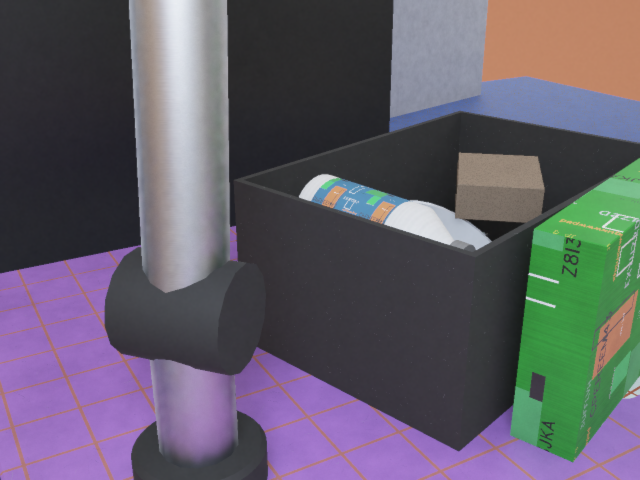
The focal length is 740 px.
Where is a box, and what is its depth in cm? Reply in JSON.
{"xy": [498, 187], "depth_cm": 74.8}
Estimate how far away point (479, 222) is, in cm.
96.7
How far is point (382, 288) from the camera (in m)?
0.60
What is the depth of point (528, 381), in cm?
58.2
